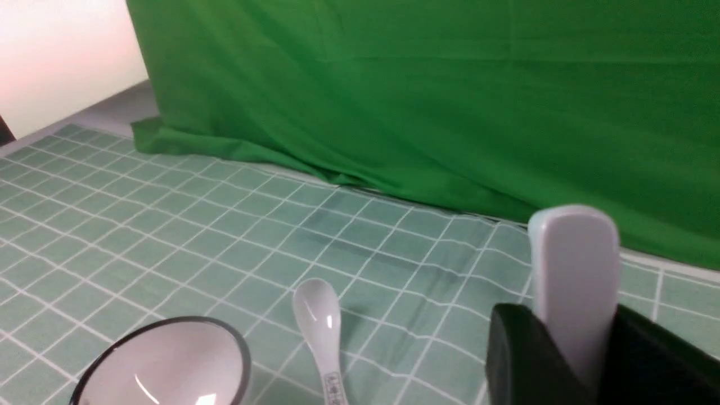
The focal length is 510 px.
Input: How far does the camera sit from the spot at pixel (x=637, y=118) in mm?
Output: 411 millimeters.
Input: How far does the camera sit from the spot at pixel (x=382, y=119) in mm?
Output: 542 millimeters.
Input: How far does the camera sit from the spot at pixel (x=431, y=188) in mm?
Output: 545 millimeters.
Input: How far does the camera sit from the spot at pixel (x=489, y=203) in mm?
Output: 515 millimeters.
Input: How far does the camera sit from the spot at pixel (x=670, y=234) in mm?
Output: 439 millimeters.
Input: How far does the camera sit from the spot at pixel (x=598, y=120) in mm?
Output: 428 millimeters.
